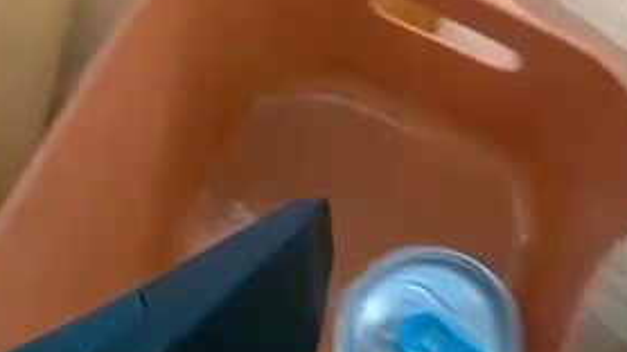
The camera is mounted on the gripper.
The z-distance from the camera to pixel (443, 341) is 8.2 inches.
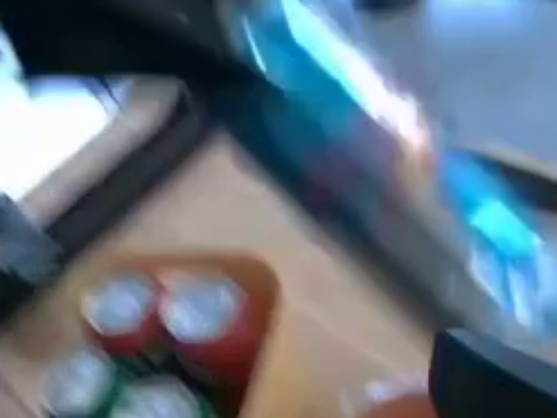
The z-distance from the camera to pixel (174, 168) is 31.8 inches.
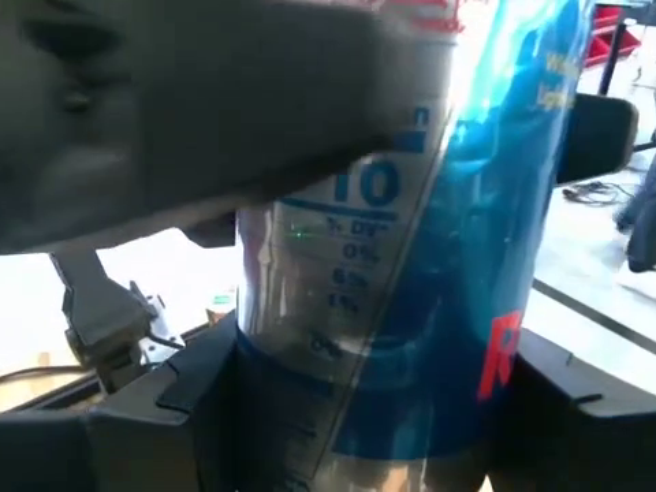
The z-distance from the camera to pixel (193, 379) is 2.7 inches.
